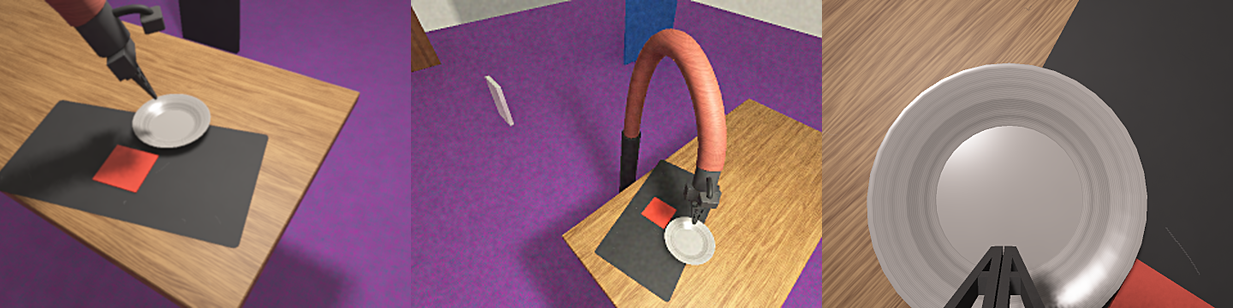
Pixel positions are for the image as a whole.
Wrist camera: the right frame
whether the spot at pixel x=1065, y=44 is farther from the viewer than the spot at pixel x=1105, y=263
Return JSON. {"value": true}
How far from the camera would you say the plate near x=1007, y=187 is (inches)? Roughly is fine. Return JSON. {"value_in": 9}
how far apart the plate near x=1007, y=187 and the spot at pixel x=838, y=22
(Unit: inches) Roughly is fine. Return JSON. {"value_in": 6}
